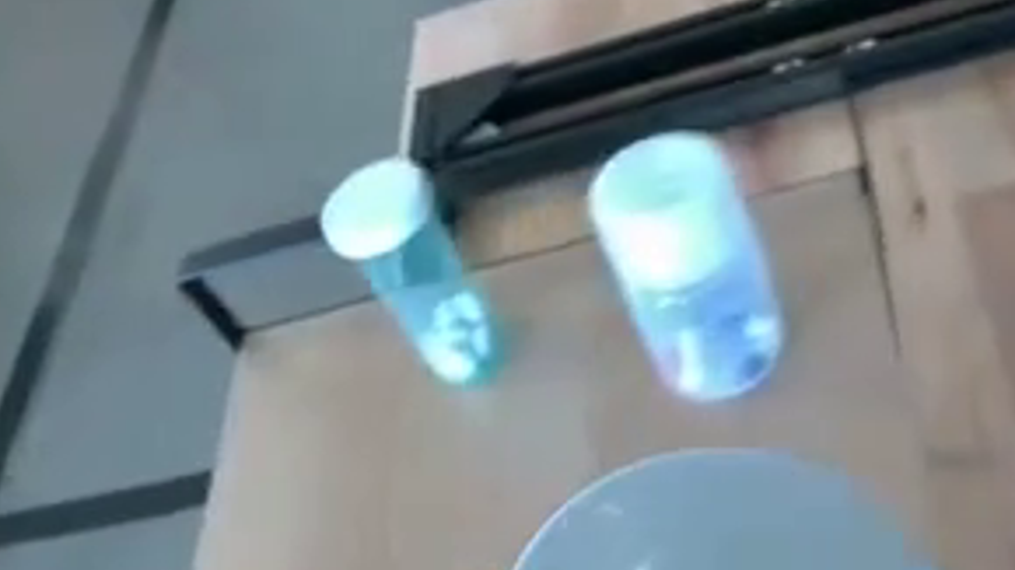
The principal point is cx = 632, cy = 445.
Give the 3D coordinates of the white bottle relative to the camera origin, in mm, with the axis convention x right, y down, z forward. Answer: (13, -41, 252)
